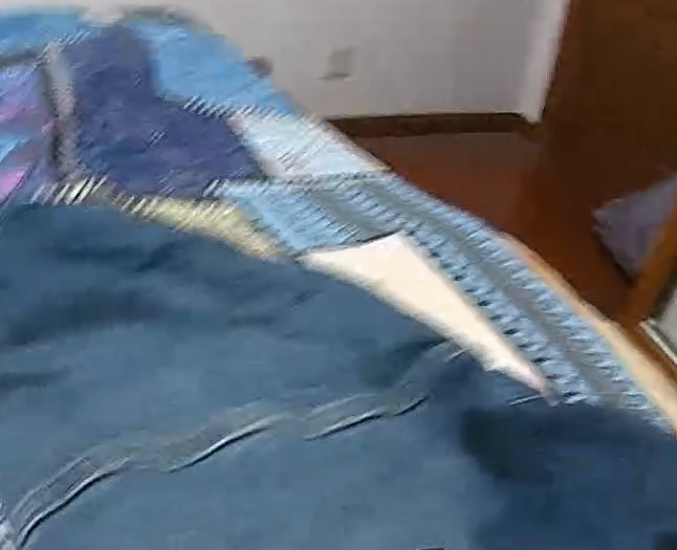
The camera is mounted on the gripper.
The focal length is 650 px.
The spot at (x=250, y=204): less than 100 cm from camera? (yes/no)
yes
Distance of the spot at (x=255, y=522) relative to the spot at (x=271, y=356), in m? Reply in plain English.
Going straight from the spot at (x=271, y=356) to the spot at (x=255, y=522) covers 0.085 m.
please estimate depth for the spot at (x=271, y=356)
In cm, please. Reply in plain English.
The spot at (x=271, y=356) has a depth from the camera of 26.5 cm.
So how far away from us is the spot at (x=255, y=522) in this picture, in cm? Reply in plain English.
Along the camera's viewing axis, the spot at (x=255, y=522) is 19.3 cm out.
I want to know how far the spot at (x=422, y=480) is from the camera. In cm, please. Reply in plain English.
Seen from the camera, the spot at (x=422, y=480) lies at a depth of 22.2 cm.
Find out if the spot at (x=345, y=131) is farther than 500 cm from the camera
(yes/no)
no
